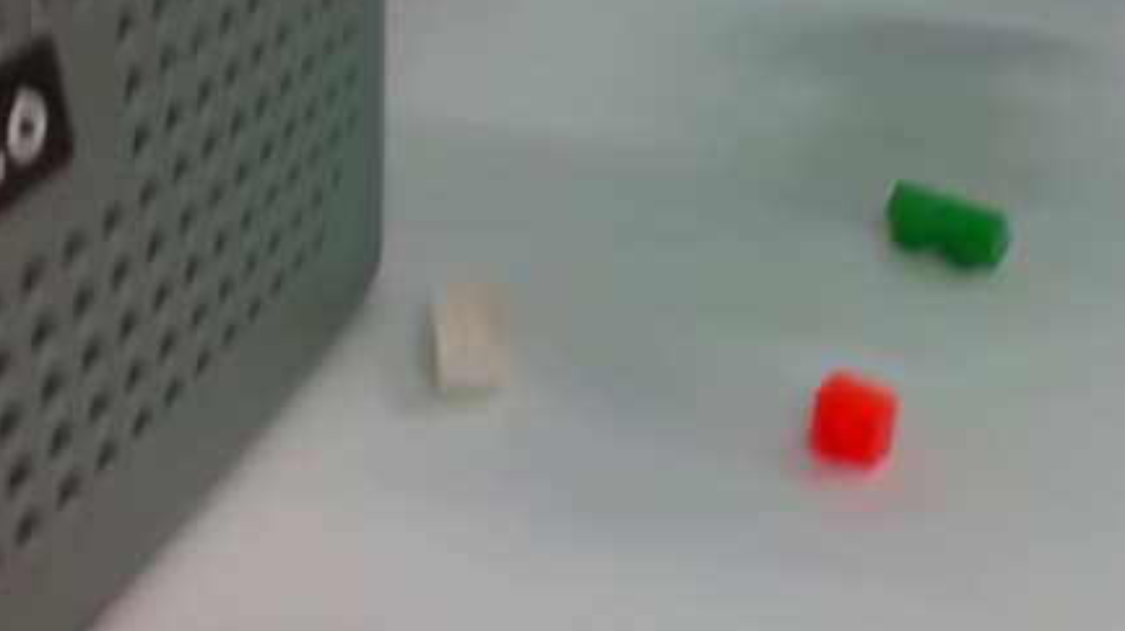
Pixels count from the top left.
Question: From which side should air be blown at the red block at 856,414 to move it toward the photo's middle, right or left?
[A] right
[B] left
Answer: [A]

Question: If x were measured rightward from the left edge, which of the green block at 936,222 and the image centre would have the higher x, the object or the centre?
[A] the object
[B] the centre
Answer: [A]

